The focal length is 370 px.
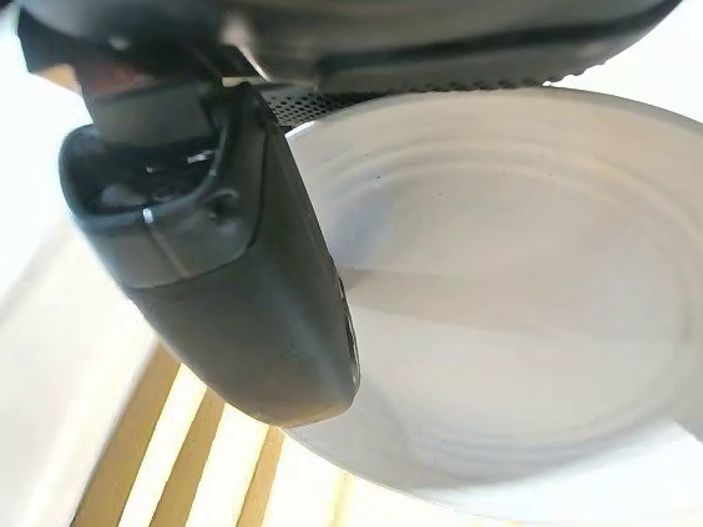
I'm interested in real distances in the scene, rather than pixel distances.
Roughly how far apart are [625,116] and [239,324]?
3.97 inches

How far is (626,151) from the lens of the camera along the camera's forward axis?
3.90 inches

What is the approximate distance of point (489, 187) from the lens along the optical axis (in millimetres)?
122

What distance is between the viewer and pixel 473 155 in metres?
0.115

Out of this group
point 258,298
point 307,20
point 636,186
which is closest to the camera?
point 307,20

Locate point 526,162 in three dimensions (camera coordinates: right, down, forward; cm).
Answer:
(5.2, -3.0, 11.2)

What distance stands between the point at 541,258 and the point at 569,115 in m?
0.051

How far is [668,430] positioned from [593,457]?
28 mm

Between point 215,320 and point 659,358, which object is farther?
point 659,358

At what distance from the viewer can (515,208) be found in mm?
124

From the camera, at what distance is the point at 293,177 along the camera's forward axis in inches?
2.53

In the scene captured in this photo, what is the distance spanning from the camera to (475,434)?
16.5cm

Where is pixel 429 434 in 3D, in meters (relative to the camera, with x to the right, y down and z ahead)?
(0.036, 0.079, 0.170)

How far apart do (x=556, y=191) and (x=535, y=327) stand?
5.2 centimetres

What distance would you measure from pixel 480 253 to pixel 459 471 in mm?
104

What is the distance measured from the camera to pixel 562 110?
0.094 metres

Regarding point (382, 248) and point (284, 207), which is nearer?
point (284, 207)

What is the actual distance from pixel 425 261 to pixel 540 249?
39 mm

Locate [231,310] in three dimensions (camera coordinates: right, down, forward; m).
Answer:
(-0.021, 0.008, 0.064)

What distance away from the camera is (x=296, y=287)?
0.067 meters

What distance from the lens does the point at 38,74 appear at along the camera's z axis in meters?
0.050

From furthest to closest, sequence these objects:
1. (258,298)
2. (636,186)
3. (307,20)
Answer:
1. (636,186)
2. (258,298)
3. (307,20)

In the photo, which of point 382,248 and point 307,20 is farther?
point 382,248
